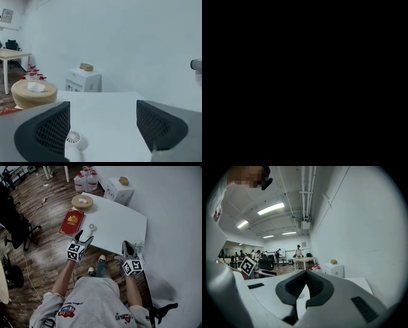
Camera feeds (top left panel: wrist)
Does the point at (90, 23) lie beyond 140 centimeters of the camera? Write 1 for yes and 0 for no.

0

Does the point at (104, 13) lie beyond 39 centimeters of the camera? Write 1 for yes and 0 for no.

1

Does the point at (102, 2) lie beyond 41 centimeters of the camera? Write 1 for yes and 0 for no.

1

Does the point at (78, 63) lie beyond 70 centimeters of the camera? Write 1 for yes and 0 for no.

1

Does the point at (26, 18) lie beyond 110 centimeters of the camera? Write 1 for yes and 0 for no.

1

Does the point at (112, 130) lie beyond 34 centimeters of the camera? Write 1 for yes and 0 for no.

1

